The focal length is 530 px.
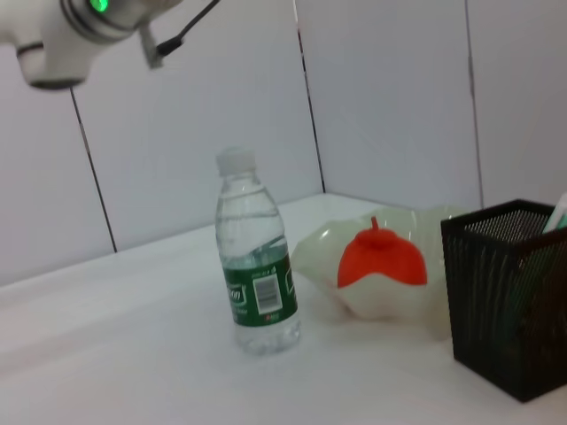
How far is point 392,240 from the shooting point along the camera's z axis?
0.507 meters

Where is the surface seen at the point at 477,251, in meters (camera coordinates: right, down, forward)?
(0.122, 0.024, 0.351)

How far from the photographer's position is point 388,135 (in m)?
0.833

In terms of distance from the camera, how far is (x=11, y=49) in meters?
0.793

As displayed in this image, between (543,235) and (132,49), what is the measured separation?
0.731m

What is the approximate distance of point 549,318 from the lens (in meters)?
0.343

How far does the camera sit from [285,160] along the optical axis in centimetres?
101.2

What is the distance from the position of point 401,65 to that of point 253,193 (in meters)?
0.415

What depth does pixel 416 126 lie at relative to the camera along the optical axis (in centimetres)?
76.8

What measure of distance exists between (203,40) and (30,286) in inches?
18.79

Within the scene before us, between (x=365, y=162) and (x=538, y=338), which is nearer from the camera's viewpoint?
(x=538, y=338)

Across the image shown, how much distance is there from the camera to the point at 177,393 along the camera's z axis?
0.433 metres

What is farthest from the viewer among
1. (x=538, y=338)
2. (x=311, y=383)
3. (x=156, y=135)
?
(x=156, y=135)

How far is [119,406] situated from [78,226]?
0.507 m

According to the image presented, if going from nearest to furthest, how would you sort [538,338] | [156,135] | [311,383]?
1. [538,338]
2. [311,383]
3. [156,135]

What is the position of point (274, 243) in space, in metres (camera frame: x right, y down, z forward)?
(-0.013, 0.025, 0.451)

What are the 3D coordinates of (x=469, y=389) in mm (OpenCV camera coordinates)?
(125, 122, 375)

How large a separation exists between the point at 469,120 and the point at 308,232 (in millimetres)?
280

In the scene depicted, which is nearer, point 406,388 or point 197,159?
point 406,388

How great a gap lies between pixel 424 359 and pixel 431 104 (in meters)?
0.415

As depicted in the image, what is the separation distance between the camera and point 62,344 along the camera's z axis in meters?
0.566

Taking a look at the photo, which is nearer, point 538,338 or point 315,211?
point 538,338

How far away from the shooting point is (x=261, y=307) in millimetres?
452
